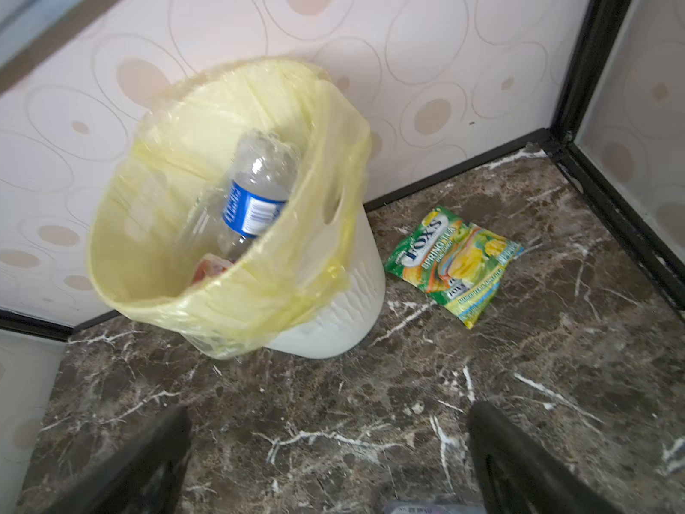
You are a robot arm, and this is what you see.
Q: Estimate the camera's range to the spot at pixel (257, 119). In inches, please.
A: 14.1 in
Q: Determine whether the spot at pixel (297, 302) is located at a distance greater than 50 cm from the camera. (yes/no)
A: No
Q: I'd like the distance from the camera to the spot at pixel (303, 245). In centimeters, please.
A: 19.8 cm
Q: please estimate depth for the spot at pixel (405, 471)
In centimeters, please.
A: 35.6 cm
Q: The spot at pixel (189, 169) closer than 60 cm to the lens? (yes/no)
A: Yes
